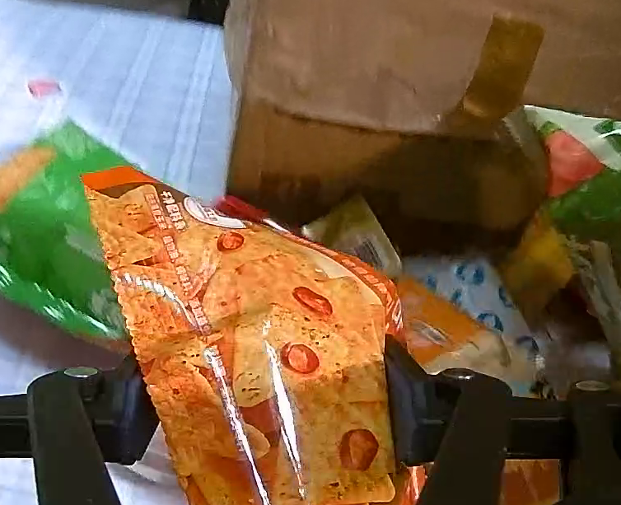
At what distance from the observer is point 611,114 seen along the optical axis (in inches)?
11.95

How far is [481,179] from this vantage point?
1.109 feet

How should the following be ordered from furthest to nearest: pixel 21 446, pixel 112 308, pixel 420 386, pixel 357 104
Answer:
pixel 357 104, pixel 112 308, pixel 420 386, pixel 21 446

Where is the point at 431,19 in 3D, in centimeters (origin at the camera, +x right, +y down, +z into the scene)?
(5.7, -10.6, 26.5)

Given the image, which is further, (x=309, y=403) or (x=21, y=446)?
(x=309, y=403)

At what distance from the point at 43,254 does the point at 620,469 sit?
25.4 centimetres

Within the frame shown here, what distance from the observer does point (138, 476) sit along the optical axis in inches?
9.76

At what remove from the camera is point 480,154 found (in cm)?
32.5

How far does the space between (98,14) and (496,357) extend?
1.567 ft

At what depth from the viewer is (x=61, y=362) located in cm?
28.3

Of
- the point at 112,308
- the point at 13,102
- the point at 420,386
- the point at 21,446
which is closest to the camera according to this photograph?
the point at 21,446

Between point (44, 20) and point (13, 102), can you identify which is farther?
point (44, 20)

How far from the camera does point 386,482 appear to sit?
130 millimetres

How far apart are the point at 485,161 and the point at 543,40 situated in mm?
78

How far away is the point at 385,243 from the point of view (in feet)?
1.04

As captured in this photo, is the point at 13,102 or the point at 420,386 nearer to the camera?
the point at 420,386

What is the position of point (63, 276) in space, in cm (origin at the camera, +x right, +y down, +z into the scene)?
(-11.2, 1.2, 26.5)

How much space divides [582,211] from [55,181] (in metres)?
0.24

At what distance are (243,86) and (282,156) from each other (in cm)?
4.5

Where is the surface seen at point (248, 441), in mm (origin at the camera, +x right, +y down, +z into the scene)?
(-13, 40, 125)

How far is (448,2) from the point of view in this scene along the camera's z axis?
0.849 ft

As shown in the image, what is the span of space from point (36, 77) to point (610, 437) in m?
0.47

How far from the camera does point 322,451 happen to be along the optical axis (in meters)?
0.13
